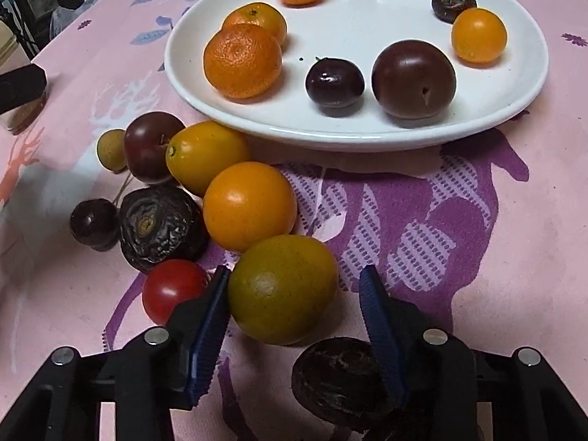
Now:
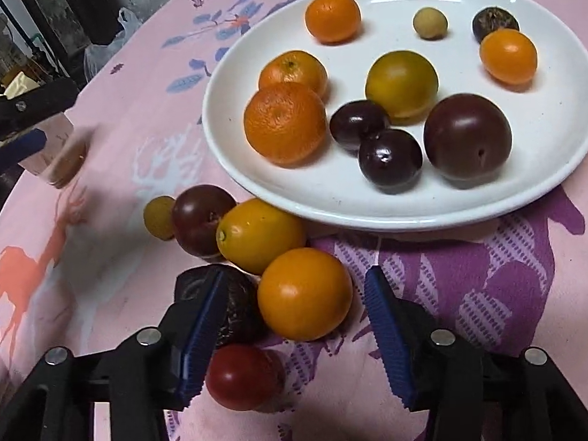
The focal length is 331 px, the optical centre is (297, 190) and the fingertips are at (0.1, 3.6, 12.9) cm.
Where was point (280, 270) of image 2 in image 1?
[225, 180]
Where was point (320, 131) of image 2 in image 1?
[274, 69]
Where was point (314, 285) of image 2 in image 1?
[258, 192]
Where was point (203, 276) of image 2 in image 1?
[150, 195]
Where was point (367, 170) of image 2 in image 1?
[313, 93]
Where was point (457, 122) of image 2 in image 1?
[403, 62]
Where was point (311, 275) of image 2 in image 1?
[255, 184]
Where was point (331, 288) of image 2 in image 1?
[276, 195]
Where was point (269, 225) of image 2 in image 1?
[217, 142]
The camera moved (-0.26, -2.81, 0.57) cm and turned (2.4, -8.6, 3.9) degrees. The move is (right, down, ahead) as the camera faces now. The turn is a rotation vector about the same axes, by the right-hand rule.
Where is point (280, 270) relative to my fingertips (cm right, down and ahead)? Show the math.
Same point in image 1: (225, 180)
Lens distortion: small
With the camera's turn undone = (225, 180) rotated by (-2.4, 8.6, -3.9) degrees = (276, 197)
Disparity in y = 197 - 270 = -73 px
Pixels from centre = 197 - 190 = 7 px
Depth = (focal length · move down - pixels from centre · move ahead) / disparity = (331 · (-2.81) - 7 · 0.57) / (-73) = (-930.11 - 3.99) / (-73) = -934.1 / (-73) = 12.8 cm
Right of the camera = (x - centre x) · depth / focal length = (280 - 297) · 12.8 / 331 = -0.7 cm
Down from the camera = (y - centre y) · depth / focal length = (270 - 190) · 12.8 / 331 = 3.1 cm
From the fingertips = (right, down, depth) - fingertips = (-0.7, 3.1, 12.8) - (0.1, 3.6, 12.9) = (-0.8, -0.5, -0.1) cm
Between the fingers? yes
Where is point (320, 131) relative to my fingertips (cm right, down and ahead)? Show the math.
Same point in image 1: (274, 69)
Lens distortion: too large to triangulate
Depth ≈ 16.9 cm
Right of the camera = (x - centre x) · depth / focal length = (320 - 297) · 16.9 / 331 = 1.2 cm
Down from the camera = (y - centre y) · depth / focal length = (131 - 190) · 16.9 / 331 = -3.0 cm
From the fingertips = (right, down, depth) - fingertips = (1.2, -3.0, 16.9) - (0.1, 3.6, 12.9) = (1.1, -6.6, 4.0) cm
Between the fingers? no
